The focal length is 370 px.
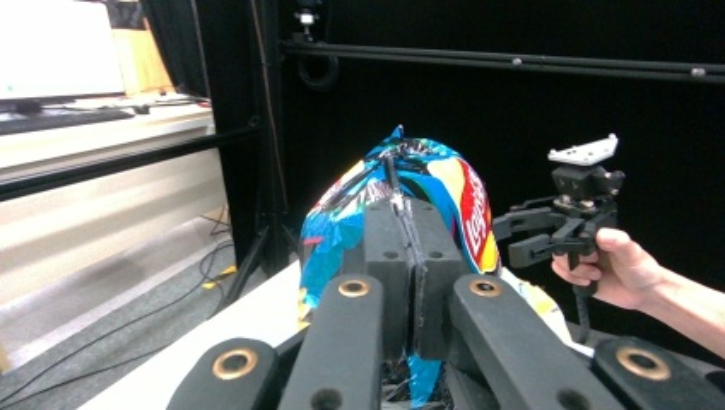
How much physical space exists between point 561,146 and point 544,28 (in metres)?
0.33

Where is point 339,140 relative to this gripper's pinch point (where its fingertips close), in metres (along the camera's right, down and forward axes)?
(-0.102, -0.254, 1.312)

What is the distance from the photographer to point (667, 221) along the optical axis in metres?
1.03

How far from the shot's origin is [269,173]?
1.49 metres

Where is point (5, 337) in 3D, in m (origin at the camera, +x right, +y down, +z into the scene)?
(-1.271, 0.471, 1.314)

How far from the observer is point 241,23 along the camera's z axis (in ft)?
4.07

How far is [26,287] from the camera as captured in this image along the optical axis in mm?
1217

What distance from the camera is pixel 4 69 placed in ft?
4.12

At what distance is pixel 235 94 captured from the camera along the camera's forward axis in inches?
51.31

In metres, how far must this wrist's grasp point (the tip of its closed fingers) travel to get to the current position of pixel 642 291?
0.41

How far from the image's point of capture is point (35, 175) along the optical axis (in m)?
0.85

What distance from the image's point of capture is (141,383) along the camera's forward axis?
45.1 cm

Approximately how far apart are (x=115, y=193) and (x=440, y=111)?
1245mm

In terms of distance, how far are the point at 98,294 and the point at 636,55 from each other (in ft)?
6.83

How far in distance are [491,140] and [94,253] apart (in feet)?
4.88

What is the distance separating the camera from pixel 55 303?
4.904 feet

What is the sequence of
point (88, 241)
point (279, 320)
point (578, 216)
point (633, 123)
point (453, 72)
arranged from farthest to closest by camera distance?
point (88, 241), point (453, 72), point (633, 123), point (279, 320), point (578, 216)

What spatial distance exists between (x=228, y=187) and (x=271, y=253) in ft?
1.25

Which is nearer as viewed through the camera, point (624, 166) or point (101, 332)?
point (624, 166)

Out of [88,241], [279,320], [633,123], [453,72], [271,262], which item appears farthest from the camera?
[271,262]

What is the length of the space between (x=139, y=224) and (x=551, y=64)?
62.93 inches

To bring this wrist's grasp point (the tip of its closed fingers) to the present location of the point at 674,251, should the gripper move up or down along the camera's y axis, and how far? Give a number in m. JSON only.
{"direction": "down", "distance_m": 0.126}

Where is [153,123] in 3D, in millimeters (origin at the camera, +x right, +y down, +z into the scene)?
(-801, -310, 1403)

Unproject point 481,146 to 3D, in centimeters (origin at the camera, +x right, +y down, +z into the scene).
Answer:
(37.8, -19.0, 118.7)

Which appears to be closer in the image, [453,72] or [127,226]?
[453,72]

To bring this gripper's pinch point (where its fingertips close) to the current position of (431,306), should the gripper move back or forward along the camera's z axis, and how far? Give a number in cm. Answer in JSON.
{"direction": "back", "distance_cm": 3.2}
